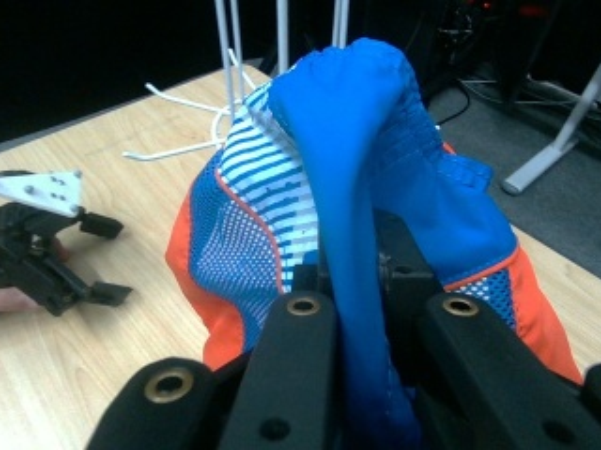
Prompt: which one is more distant the cap seen at [342, 188] or the spot at [34, 94]
Answer in a sentence.
Response: Looking at the cap seen at [342, 188] and the spot at [34, 94], the one further back is the spot at [34, 94].

Prompt: Compute the norm of the vector from the cap seen at [342, 188] to the spot at [367, 308]. Report lengths in inches. A rough figure will do. Answer in a sentence.
Response: A straight line from the cap seen at [342, 188] to the spot at [367, 308] would be 1 inch long.

Prompt: More than 26 inches between the camera and the spot at [47, 210]? Answer yes or no.
Response: No.

Prompt: What's the camera depth reading for the spot at [399, 162]? Report lengths in inches. A rough figure will do. Answer in a sentence.
Response: From the lens, the spot at [399, 162] is about 5 inches away.

